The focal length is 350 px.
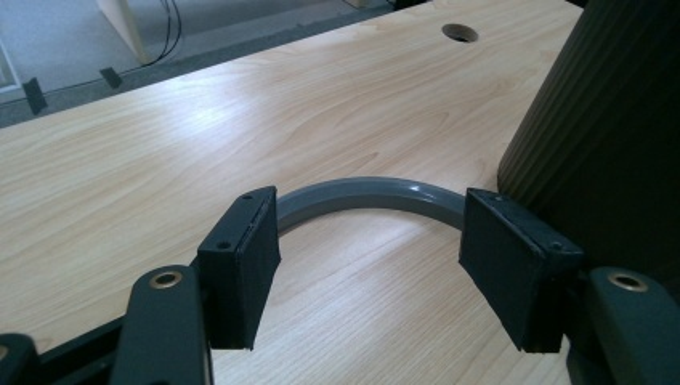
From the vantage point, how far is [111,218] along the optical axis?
0.237 m

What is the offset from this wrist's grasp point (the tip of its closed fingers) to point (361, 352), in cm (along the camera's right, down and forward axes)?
(0.3, 8.4, 8.6)

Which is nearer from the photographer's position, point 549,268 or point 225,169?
point 549,268

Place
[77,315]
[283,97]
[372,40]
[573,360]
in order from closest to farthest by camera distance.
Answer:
[573,360] → [77,315] → [283,97] → [372,40]

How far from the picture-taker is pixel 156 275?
67mm

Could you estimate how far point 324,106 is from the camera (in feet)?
1.095

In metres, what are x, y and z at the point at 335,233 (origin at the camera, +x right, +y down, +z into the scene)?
(-0.003, 0.029, 0.247)

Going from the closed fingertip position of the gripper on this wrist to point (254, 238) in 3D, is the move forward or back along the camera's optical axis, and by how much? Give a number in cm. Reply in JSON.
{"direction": "back", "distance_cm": 3.7}

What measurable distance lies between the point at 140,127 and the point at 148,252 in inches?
4.94

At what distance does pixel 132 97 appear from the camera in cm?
31.7

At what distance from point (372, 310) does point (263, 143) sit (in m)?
0.164

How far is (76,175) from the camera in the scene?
10.09 inches

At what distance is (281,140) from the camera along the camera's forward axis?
29.9 cm

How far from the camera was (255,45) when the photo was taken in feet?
5.268

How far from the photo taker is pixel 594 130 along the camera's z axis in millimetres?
190

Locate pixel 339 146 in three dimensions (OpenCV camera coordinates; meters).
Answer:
(0.000, -0.039, 0.301)

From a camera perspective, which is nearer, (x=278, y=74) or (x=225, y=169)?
(x=225, y=169)

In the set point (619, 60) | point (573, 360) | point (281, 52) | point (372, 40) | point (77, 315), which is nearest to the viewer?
point (573, 360)

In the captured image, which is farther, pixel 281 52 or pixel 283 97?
pixel 281 52

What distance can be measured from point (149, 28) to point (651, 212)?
1951 millimetres

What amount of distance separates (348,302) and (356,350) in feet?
0.094

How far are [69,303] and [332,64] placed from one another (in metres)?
0.310

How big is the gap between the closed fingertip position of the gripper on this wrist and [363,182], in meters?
0.142

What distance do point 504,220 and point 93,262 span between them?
0.784ft

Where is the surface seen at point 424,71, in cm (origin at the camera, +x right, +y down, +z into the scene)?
(9.5, -13.6, 38.9)

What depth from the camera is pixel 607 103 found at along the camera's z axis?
0.181 m

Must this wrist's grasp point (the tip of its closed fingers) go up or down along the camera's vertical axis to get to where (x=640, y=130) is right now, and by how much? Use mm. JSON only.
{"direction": "up", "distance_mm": 37}
